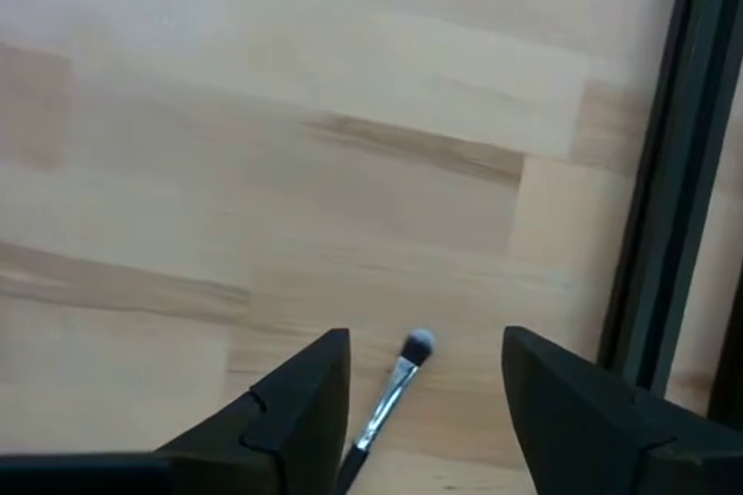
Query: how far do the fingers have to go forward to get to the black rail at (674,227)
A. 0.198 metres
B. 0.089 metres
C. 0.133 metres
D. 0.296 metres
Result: B
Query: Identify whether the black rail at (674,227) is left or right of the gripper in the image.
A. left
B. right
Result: B
